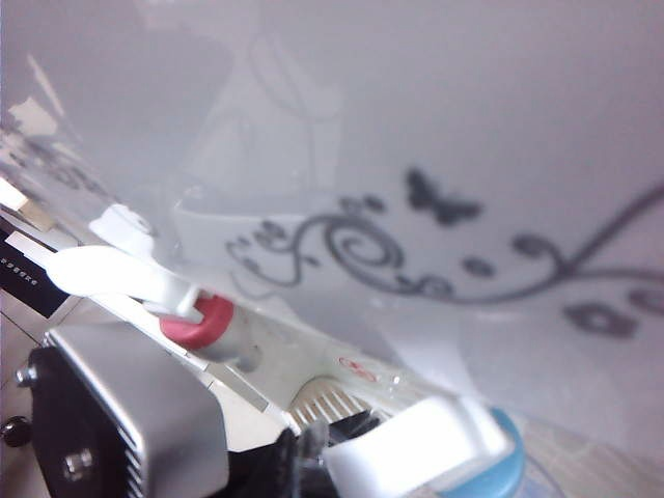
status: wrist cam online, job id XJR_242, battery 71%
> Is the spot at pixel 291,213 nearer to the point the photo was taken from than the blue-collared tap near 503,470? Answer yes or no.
yes
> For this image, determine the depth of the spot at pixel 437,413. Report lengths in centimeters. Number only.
9.7
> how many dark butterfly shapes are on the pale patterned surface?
There is one butterfly shape.
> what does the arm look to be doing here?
Probably reaching in among toiletries
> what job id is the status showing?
XJR_242
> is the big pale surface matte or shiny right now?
Shiny, with reflections
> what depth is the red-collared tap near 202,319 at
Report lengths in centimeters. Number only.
16.3
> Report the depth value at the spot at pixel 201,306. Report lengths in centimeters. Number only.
16.3
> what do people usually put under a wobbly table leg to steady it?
A folded piece of card
